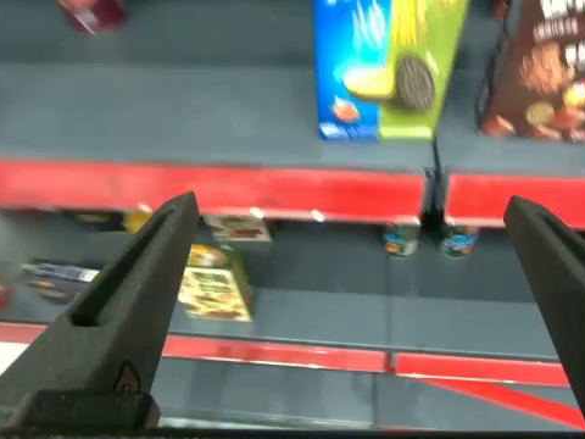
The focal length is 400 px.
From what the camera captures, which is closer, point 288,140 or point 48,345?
point 48,345

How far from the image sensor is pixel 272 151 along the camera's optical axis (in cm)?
32.7

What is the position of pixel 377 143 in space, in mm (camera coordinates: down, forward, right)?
(-63, 328, 71)

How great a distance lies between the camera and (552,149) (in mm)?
296

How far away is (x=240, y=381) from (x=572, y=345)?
0.969 metres

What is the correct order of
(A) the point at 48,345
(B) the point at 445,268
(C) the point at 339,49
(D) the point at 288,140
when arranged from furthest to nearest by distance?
(B) the point at 445,268 → (D) the point at 288,140 → (C) the point at 339,49 → (A) the point at 48,345

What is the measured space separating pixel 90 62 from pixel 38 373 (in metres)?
0.424

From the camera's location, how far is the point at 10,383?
69mm

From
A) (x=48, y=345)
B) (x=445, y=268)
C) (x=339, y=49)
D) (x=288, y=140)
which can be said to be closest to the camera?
(x=48, y=345)

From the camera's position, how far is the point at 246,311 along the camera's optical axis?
2.024 ft

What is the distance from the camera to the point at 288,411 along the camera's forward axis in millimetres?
916

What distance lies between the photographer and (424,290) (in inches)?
24.69

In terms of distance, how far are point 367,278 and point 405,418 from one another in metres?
0.420

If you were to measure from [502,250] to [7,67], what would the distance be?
706 millimetres

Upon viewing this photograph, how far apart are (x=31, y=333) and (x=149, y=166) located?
1.813ft

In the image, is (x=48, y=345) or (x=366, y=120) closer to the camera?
(x=48, y=345)

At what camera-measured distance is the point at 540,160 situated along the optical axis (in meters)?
0.292

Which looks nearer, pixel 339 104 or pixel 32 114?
pixel 339 104

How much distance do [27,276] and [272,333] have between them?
1.269ft

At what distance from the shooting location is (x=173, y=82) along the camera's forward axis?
391mm

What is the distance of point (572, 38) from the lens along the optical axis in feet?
0.792

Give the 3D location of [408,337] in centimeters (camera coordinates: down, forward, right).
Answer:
(17.7, 58.9, 17.6)

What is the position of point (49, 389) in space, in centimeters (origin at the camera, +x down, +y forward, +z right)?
(2.7, 6.7, -3.8)
